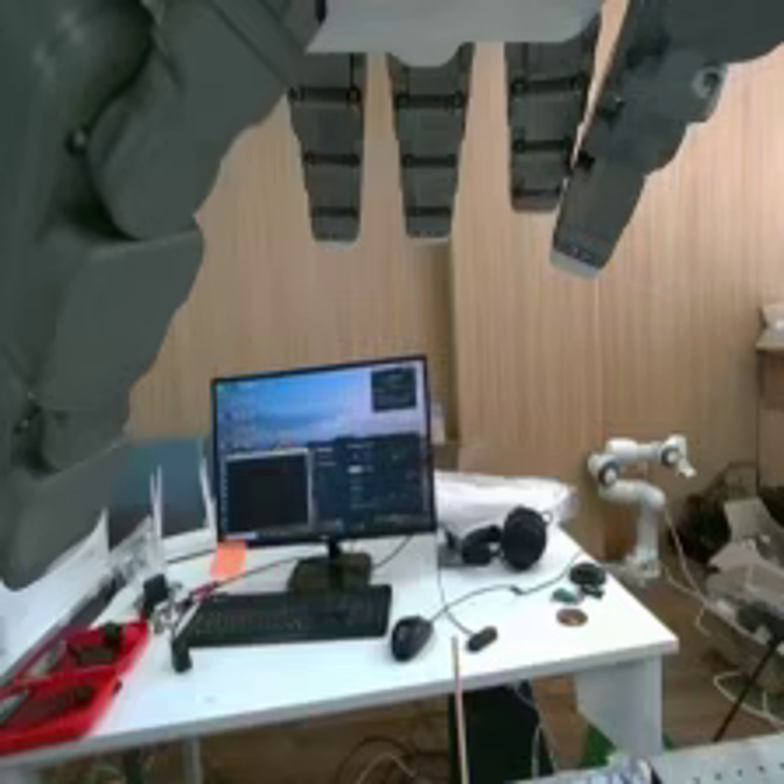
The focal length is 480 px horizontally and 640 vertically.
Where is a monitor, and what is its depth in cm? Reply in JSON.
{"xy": [341, 453], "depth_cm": 119.0}
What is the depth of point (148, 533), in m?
1.21
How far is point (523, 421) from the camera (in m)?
2.80
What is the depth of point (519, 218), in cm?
272.0
